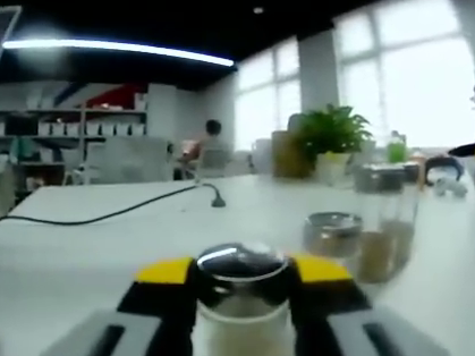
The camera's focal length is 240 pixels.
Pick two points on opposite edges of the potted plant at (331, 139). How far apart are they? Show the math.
Real size ≈ 28.5 cm
Edges: (301, 117), (350, 154)
Size in pixels = √((350 − 301)² + (154 − 117)²) = 61 px
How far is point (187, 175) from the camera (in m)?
3.001
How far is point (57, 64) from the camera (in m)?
3.536
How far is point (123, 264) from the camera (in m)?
0.244
